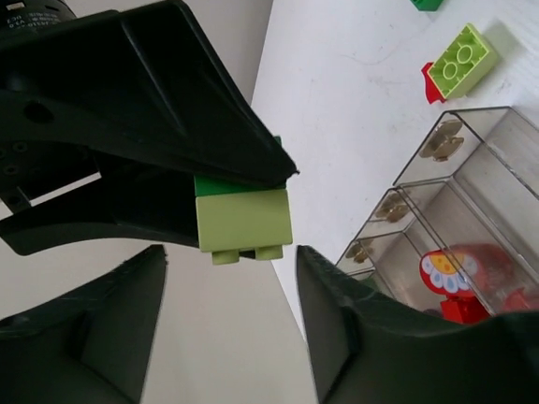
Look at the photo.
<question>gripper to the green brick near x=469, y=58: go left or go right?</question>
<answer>Right.</answer>
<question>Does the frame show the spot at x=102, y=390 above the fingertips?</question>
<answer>No.</answer>
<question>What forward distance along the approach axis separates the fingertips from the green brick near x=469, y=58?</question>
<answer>Roughly 0.189 meters.</answer>
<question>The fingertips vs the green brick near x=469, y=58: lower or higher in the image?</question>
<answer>Lower.</answer>
